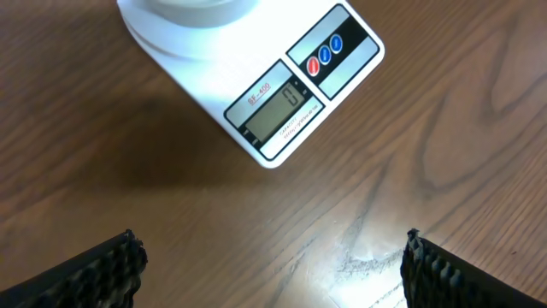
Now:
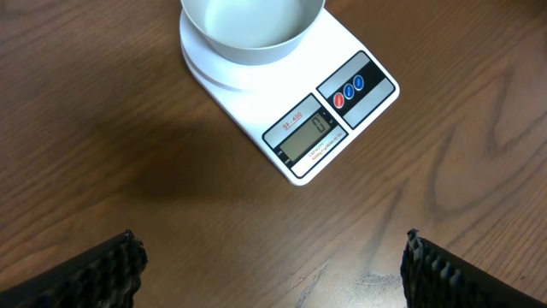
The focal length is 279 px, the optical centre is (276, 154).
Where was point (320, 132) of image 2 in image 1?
[293, 105]
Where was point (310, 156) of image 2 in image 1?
[282, 135]
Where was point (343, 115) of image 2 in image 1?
[318, 84]
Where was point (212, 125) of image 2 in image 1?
[167, 102]
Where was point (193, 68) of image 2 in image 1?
[137, 36]
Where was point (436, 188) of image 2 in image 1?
[425, 162]
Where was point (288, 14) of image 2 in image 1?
out of view
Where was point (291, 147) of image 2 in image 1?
[259, 125]
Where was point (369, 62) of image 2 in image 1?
[349, 17]
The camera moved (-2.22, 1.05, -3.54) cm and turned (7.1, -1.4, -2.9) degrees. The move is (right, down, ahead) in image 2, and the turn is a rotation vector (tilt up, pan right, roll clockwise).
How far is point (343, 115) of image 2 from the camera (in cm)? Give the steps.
Match in image 1: (318, 84)
Lens distortion: small
Corrected for the turn = (318, 84) rotated by (-7.1, 1.4, 2.9) degrees = (327, 122)
Disparity in x = 327 − 343 = -16 px
Pixels from centre = 327 − 276 = 51 px
Depth = (focal length × move right − pixels from centre × move ahead) ÷ disparity = (279 × (-2.22) − 51 × (-3.54)) ÷ (-16) = (-619.38 − (-180.54)) ÷ (-16) = -438.84 ÷ (-16) = 27.4 cm
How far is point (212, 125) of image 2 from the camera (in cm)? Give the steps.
Match in image 1: (167, 102)
Lens distortion: small
Corrected for the turn = (167, 102) rotated by (-7.1, 1.4, 2.9) degrees = (178, 132)
Disparity in x = 178 − 212 = -34 px
Pixels from centre = 178 − 276 = -98 px
Depth = (focal length × move right − pixels from centre × move ahead) ÷ disparity = (279 × (-2.22) − (-98) × (-3.54)) ÷ (-34) = (-619.38 − 346.92) ÷ (-34) = -966.3 ÷ (-34) = 28.4 cm
